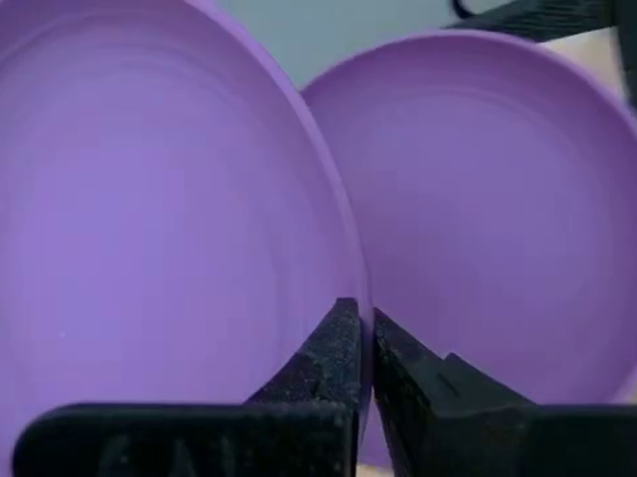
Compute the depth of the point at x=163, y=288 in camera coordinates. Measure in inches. Roughly 5.8 inches
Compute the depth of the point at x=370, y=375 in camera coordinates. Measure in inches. Roughly 3.6 inches
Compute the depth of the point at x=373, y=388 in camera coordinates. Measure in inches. Roughly 3.6 inches
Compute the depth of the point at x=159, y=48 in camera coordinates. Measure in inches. Roughly 5.2 inches
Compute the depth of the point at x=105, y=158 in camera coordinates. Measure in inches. Roughly 5.9 inches
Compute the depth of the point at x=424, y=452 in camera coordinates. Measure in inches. Roughly 2.4 inches
